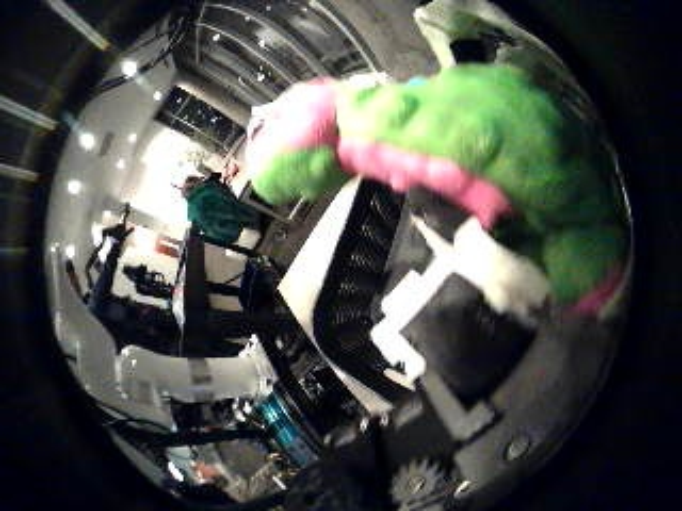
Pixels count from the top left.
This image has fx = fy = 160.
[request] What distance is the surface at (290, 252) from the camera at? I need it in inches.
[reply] The depth is 58 inches.
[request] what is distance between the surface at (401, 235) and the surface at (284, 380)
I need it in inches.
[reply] They're about 15 inches apart.
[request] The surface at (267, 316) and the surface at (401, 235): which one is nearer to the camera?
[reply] That's the surface at (401, 235).
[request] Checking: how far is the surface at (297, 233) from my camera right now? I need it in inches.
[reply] Looks like 60 inches.
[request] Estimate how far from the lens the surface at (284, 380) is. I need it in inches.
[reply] I'd say 11 inches.
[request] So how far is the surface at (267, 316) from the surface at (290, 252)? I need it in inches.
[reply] Roughly 36 inches.
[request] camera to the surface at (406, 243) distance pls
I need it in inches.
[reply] It's roughly 11 inches from the lens.
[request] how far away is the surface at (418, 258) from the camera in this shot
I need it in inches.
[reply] Maybe 10 inches.
